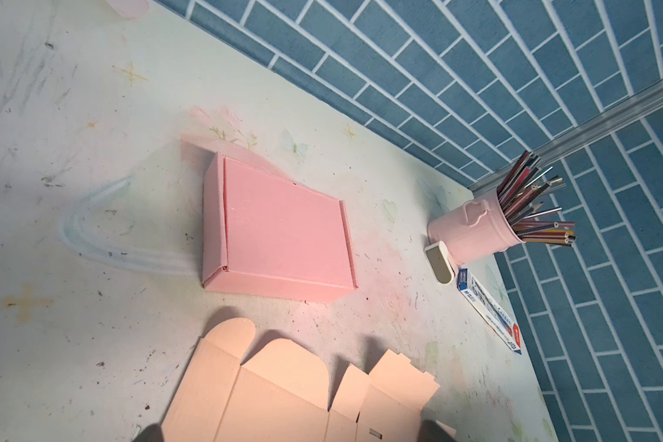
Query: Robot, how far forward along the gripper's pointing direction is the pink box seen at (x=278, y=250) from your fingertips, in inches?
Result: 7.1 inches
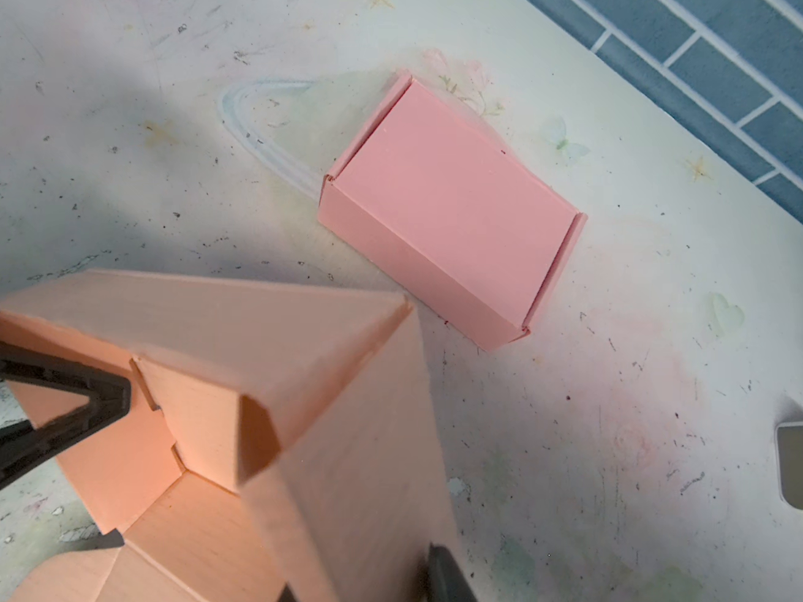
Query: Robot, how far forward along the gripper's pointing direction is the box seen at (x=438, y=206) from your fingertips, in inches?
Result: 8.1 inches
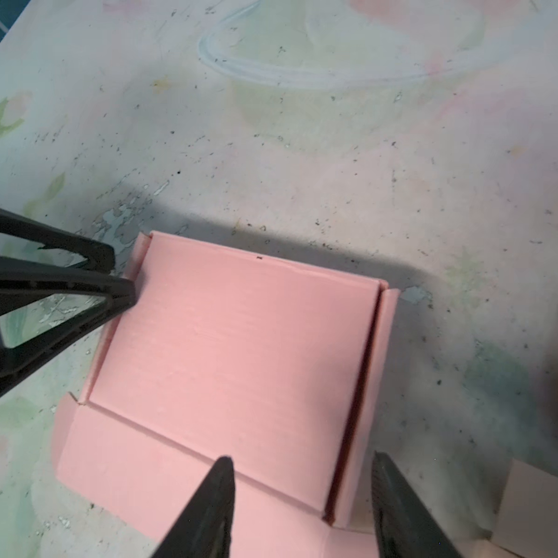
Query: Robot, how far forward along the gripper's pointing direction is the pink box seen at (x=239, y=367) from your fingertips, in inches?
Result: 2.7 inches
